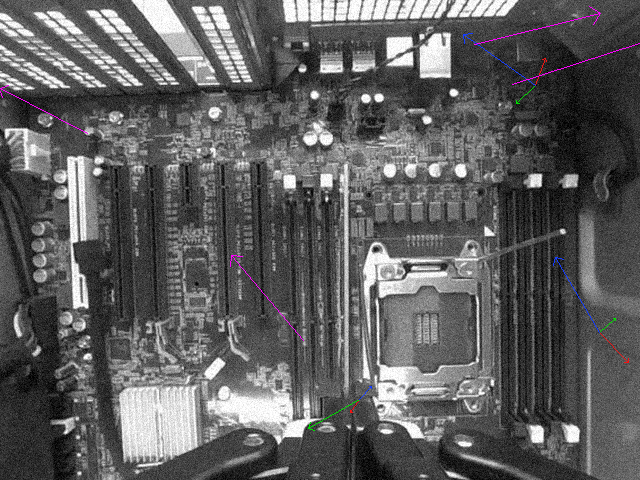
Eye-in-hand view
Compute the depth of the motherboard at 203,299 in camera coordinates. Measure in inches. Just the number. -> 10.3
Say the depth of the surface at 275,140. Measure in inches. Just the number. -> 10.3
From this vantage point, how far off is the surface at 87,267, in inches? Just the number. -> 9.5
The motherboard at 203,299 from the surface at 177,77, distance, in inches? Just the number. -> 4.9
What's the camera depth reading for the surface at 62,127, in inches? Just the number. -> 10.3
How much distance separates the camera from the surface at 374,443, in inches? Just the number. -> 4.1
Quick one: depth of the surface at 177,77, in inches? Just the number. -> 9.4
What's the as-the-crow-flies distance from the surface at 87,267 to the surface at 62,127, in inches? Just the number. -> 3.5
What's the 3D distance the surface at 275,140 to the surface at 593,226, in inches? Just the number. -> 7.6
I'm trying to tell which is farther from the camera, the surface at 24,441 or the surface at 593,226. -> surface at 593,226
